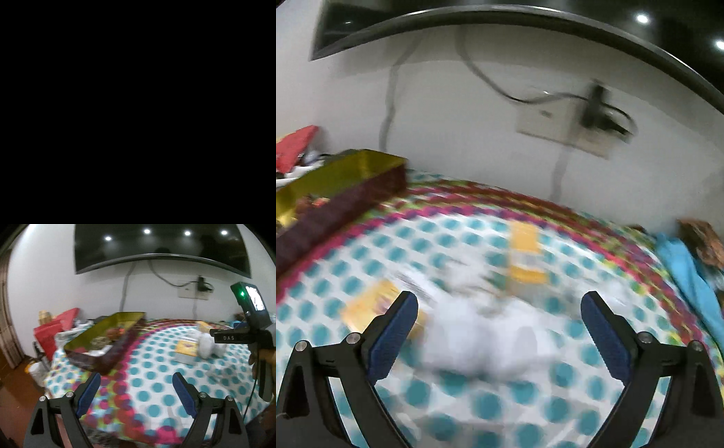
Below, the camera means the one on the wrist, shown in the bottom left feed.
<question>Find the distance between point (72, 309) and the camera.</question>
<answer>56.3 cm.</answer>
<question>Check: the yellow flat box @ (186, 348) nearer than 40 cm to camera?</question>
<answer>Yes.</answer>
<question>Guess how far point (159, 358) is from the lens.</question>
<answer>26.3 cm.</answer>
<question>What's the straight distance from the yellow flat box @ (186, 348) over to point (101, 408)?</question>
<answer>22.6 cm.</answer>
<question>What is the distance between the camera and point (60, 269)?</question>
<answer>45.5 cm.</answer>
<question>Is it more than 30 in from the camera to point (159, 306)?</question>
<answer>No.</answer>
